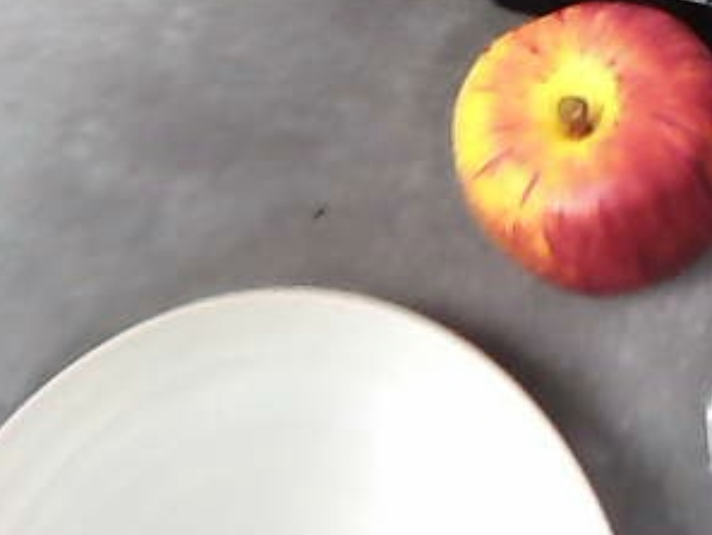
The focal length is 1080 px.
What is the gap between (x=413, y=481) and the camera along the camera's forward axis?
29.0 centimetres

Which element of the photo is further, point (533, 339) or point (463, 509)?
point (533, 339)

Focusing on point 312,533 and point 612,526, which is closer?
point 612,526

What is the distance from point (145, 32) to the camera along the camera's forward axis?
40.3 centimetres

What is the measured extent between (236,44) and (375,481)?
171mm

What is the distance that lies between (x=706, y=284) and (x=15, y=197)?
239 mm

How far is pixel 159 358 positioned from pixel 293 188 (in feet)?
0.226

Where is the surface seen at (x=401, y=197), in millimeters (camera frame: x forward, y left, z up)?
(334, -14, 22)

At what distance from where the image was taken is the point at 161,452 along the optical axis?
324mm

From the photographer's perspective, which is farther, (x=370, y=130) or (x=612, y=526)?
(x=370, y=130)

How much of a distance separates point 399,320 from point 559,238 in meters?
0.054

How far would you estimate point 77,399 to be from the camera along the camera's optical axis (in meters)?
0.340

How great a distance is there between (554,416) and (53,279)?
176 mm

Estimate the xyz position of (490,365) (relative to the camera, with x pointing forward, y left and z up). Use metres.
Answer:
(0.275, -0.034, -0.025)

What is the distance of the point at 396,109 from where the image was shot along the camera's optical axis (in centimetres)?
34.9

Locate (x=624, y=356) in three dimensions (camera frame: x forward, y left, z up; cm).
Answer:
(29.0, -7.1, -2.3)

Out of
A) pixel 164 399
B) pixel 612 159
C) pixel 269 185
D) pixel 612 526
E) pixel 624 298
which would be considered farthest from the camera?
pixel 269 185

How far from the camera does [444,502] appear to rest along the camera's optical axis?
0.284 m

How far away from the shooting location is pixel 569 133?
0.837ft

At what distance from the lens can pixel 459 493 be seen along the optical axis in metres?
0.281

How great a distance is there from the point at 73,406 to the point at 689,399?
0.602 feet

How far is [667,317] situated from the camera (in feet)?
0.951

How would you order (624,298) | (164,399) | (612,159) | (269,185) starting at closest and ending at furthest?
(612,159) < (624,298) < (164,399) < (269,185)
